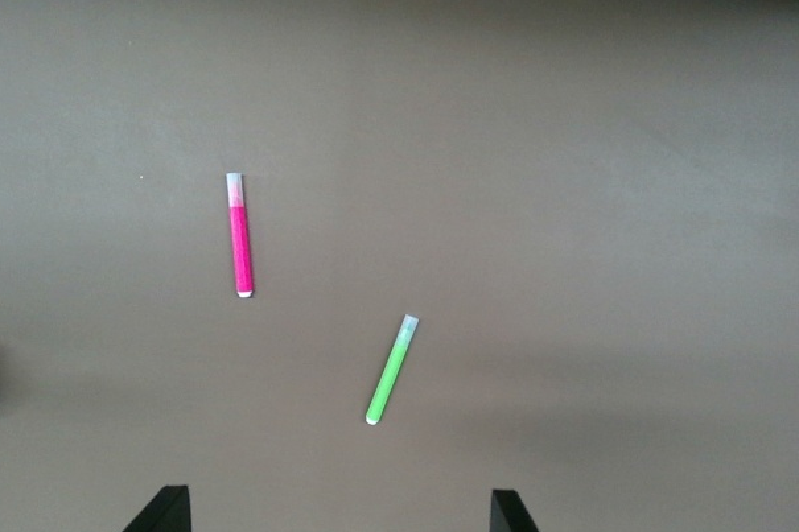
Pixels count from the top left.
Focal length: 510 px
Zoomed in at the top of this image and scrolling down, which of the green pen @ <392, 370> or the magenta-pink pen @ <239, 234> comes into view first? The magenta-pink pen.
Which piece, left or right, would the magenta-pink pen @ <239, 234> land in if the picture were sliced top to bottom at a point between the magenta-pink pen @ <239, 234> and the green pen @ <392, 370>? Left.
